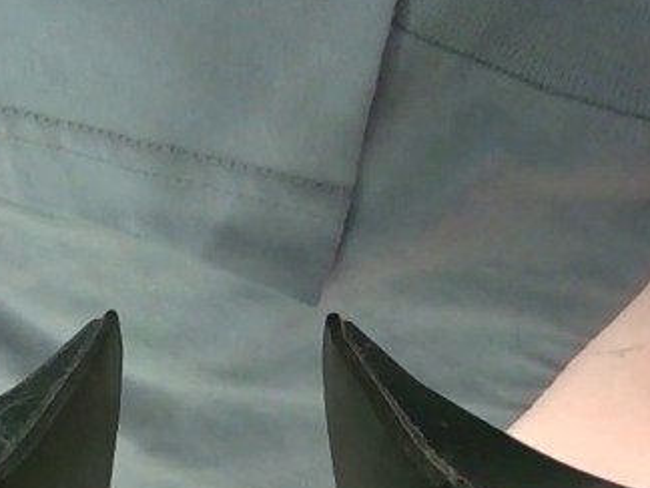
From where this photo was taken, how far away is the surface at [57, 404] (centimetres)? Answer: Approximately 9.7 centimetres.
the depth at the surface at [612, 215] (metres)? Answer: Roughly 0.150 metres.
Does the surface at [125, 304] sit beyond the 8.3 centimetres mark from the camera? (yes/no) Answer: Yes
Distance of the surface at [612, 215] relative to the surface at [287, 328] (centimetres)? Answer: 7.6 centimetres
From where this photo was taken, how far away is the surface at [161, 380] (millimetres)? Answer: 212 millimetres from the camera.
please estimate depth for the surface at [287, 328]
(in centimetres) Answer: Its depth is about 18.7 centimetres.
